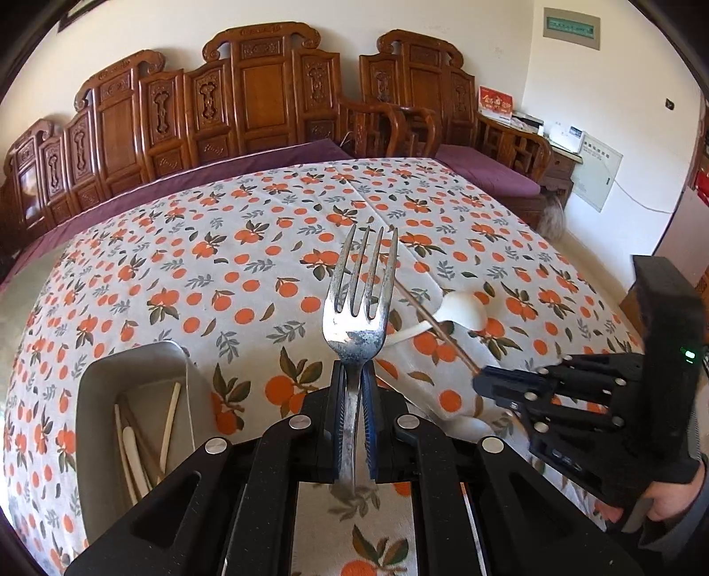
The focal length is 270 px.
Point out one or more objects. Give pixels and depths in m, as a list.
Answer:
- box [133,399]: 0.184 m

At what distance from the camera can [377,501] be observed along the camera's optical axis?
15.6cm

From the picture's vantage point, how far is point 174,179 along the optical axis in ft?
2.75

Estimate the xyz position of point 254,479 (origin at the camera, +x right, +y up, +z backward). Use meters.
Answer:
(-0.025, -0.044, -0.054)

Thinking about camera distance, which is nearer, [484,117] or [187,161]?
[187,161]

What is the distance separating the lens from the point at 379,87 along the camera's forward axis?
1012 mm

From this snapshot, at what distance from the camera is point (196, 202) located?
17.60 inches

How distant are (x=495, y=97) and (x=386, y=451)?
1879 millimetres

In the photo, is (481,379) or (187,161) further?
(187,161)

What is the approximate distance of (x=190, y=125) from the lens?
2.724 ft

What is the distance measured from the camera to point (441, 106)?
1.14 meters

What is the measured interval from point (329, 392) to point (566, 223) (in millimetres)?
1976

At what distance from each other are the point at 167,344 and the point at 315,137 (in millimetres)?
1185

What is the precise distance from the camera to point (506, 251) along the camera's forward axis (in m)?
0.37

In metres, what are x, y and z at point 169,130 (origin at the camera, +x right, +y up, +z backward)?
(-0.801, 0.741, -0.801)

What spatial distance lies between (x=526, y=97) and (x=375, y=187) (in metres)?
1.87

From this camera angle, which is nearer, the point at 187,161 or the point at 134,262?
the point at 134,262

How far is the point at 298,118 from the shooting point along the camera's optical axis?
992 millimetres
